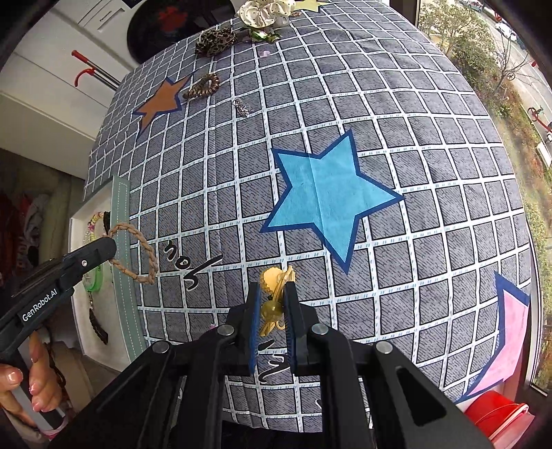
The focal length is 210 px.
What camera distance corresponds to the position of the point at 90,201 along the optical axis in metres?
0.28

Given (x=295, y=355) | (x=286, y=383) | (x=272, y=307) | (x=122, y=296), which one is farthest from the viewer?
(x=122, y=296)

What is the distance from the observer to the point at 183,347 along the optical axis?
0.07 meters

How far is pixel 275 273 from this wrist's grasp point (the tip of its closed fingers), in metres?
0.01

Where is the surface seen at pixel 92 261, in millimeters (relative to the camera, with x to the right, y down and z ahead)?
(-137, 20, 121)

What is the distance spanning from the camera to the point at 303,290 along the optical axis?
0.603 feet

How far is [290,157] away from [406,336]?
209mm

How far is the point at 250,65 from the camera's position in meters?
0.24

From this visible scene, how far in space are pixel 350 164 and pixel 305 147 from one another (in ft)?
0.16

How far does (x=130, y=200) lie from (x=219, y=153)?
0.17m

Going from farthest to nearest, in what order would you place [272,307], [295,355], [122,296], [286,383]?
[122,296]
[286,383]
[272,307]
[295,355]

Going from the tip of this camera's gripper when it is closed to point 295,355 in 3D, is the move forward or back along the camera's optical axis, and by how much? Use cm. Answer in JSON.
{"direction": "back", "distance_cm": 6.2}

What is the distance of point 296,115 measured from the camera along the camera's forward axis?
0.21 metres

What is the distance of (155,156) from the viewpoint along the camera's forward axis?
10.54 inches

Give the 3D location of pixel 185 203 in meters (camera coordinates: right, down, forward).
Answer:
(-0.100, -0.038, 0.236)

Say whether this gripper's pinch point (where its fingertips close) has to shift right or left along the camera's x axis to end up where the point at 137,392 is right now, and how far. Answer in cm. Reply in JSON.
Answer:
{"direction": "left", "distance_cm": 4.3}

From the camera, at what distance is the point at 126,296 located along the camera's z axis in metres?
0.23

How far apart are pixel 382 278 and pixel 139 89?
0.59m

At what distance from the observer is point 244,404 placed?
0.18 m

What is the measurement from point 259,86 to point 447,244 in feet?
0.94

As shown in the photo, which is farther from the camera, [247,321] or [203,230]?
[203,230]

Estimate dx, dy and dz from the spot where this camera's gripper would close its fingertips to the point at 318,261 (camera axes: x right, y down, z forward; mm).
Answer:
(42, -13, 55)

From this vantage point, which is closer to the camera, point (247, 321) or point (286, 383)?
point (247, 321)

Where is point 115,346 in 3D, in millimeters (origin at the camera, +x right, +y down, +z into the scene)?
(-262, 186, 250)

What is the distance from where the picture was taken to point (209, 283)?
21.2 cm

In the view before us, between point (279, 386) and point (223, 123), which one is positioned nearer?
point (279, 386)

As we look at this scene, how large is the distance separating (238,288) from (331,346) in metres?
0.15
